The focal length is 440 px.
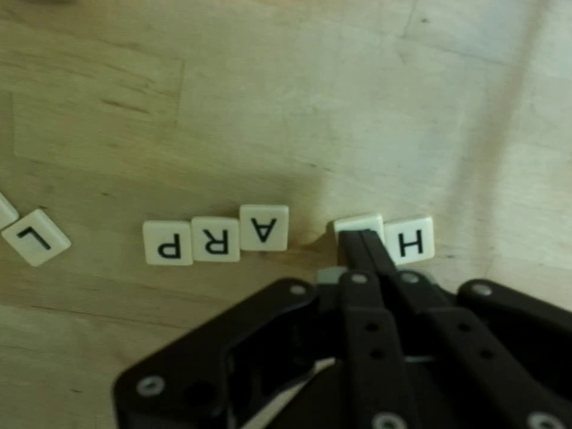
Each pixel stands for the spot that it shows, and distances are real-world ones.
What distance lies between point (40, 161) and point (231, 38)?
84 mm

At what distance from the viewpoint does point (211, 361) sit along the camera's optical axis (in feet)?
0.301

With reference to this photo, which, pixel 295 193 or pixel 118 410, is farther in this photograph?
pixel 295 193

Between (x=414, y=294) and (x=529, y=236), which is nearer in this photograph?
(x=414, y=294)

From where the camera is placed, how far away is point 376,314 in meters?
0.102

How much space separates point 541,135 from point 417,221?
2.09 inches

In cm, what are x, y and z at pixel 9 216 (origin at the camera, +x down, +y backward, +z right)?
(0.1, -16.5, -10.5)

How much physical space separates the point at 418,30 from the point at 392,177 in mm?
51

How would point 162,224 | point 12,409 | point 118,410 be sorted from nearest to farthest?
point 118,410
point 162,224
point 12,409

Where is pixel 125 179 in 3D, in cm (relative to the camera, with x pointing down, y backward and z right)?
(-1.3, -16.4, -6.1)

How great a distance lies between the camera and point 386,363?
0.279 feet

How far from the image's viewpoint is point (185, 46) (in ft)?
0.474

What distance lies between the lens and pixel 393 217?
17.4 cm

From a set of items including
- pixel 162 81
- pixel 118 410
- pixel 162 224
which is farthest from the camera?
pixel 162 224

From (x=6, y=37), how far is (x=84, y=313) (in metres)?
0.112

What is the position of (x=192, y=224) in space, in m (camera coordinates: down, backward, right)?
(0.004, -0.169, -0.037)

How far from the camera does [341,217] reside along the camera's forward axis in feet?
0.570

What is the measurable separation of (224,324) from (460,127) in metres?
0.111

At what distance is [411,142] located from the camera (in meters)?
0.161

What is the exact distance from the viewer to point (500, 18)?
0.144 m

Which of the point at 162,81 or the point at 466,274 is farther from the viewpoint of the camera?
the point at 466,274

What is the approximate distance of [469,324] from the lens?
0.324 ft

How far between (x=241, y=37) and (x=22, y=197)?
103 mm
